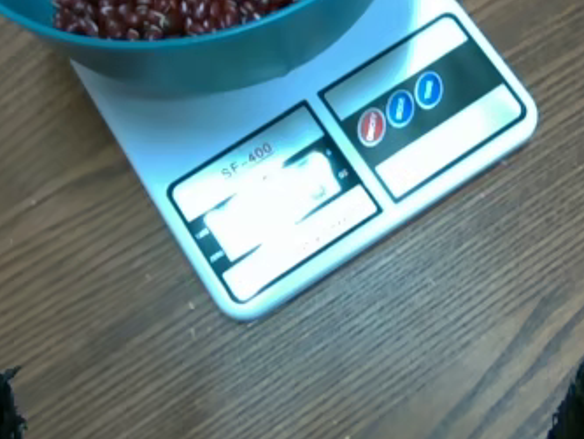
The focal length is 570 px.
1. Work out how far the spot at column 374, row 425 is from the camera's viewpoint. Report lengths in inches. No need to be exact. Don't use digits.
nine inches
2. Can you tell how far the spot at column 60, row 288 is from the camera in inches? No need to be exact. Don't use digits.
ten inches
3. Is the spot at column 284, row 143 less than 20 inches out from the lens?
yes
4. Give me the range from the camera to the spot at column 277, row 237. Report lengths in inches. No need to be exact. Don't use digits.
nine inches
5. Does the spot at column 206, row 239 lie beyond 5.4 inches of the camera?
yes
